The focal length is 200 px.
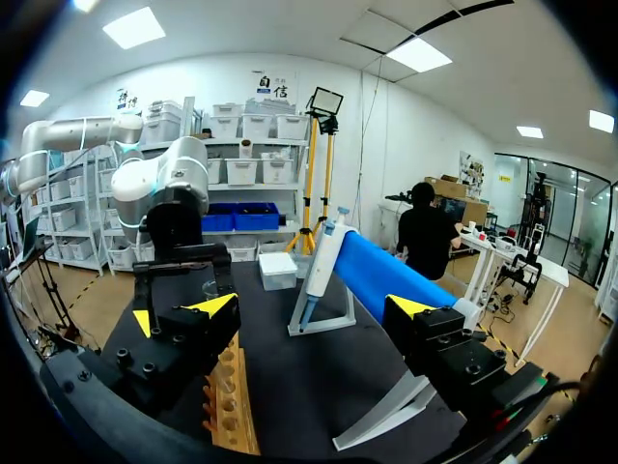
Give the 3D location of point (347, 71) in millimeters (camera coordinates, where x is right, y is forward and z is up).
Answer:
(461, 2142, 2081)

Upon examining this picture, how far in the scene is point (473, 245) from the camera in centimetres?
124.8

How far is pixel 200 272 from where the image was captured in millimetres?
633

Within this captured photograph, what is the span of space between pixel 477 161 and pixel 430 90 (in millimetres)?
2215

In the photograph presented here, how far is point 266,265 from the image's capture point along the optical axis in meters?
0.60

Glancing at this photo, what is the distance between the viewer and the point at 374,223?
9.508 feet

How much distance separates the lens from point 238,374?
22.0 centimetres

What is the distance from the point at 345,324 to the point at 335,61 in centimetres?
285.3

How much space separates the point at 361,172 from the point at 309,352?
8.204ft

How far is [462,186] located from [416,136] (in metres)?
1.29

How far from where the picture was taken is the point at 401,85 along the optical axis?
2405mm

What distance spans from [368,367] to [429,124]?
3641 mm

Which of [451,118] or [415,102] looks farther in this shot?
[451,118]

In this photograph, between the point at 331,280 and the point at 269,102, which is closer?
the point at 331,280

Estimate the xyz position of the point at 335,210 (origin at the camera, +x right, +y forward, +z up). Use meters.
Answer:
(0.294, 2.643, 0.201)

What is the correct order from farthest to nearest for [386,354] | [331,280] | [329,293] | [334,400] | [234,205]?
[234,205], [331,280], [329,293], [386,354], [334,400]

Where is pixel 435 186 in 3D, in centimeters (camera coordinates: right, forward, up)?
(191.3, 271.6, 61.5)

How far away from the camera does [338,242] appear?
11.63 inches

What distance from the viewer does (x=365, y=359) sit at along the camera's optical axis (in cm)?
34.5

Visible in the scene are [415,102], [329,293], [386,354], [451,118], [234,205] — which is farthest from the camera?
[451,118]

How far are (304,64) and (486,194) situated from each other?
4.91 metres

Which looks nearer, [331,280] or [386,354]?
[386,354]

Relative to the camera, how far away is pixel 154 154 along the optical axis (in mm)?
1737
